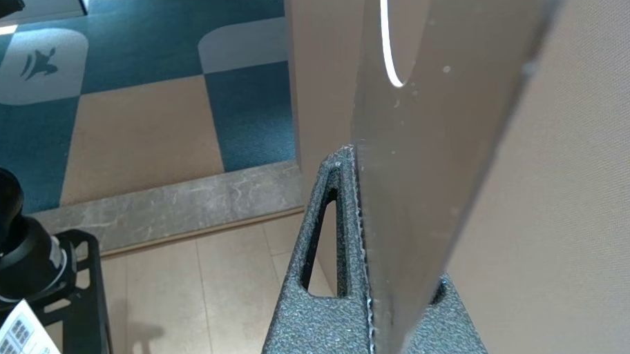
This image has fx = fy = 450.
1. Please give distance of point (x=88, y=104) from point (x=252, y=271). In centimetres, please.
Roughly 117.2 centimetres
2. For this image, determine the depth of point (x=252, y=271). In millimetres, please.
Roughly 1215 millimetres
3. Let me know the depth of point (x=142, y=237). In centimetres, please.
Roughly 130.2 centimetres
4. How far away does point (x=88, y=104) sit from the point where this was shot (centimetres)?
Roughly 187.8 centimetres
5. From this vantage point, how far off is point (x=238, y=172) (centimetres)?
Roughly 149.2 centimetres
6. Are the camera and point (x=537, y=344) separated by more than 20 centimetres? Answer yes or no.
Yes
